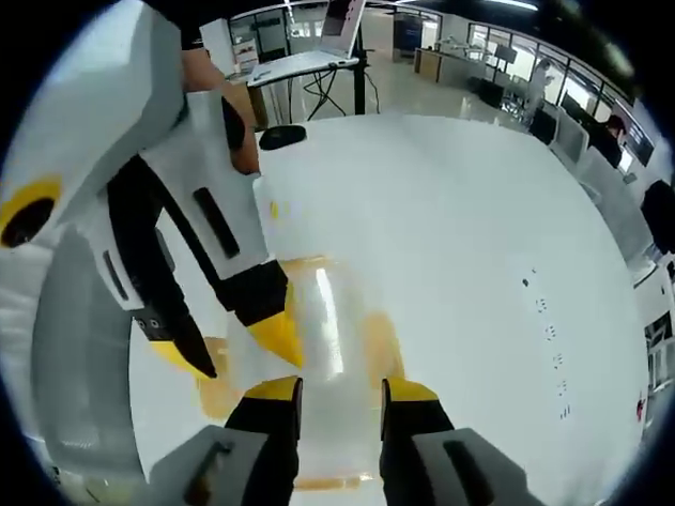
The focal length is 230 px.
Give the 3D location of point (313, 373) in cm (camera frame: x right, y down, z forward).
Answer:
(-2.3, 11.9, 19.9)

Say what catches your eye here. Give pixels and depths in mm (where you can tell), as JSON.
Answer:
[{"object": "container", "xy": [334, 322], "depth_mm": 228}, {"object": "laptop stand", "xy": [304, 60]}]

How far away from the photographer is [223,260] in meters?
0.07

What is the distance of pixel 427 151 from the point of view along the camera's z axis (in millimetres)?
396

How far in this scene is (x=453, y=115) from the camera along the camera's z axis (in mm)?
2260

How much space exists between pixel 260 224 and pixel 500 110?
4787 mm

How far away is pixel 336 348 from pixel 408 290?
4.01 inches

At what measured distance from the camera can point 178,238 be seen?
0.31m

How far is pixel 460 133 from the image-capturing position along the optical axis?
0.46 metres

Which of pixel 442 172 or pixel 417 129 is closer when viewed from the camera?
pixel 442 172

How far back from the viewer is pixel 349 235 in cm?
28.7

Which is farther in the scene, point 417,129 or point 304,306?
point 417,129

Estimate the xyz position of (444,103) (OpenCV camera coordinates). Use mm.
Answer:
(1550, -2230, 2496)

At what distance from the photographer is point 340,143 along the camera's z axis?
415mm

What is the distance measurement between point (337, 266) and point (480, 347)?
0.19m

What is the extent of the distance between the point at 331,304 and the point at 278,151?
33.7 centimetres

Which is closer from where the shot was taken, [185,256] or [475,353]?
[475,353]

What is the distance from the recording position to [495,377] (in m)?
0.18
